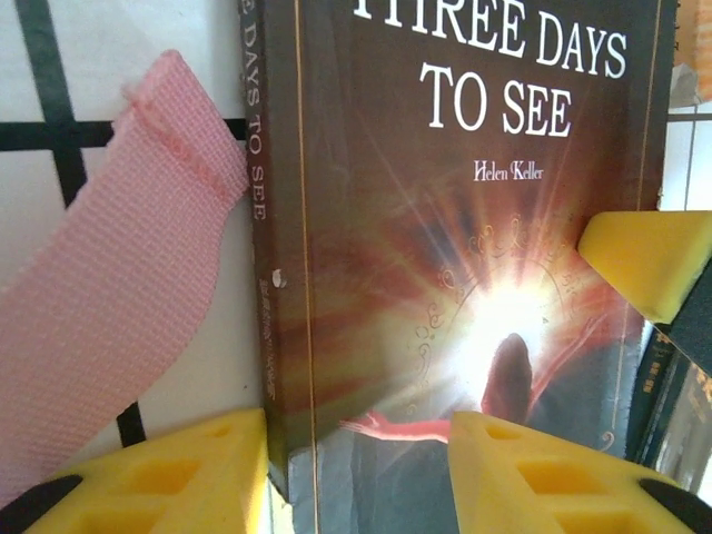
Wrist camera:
To point right at the pink backpack strap, the image-frame shift for the gripper is up.
In this image, the depth of the pink backpack strap is roughly 0.071 m.
To bring the tool in line with the pink backpack strap, nudge it left.
